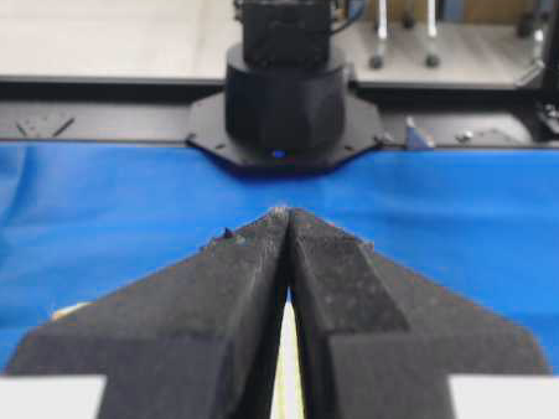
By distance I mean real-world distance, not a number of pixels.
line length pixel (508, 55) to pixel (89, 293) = 292.0 cm
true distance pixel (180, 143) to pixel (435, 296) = 69.1 cm
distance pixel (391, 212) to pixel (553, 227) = 13.2 cm
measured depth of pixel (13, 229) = 63.7 cm
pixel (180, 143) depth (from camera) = 77.1 cm
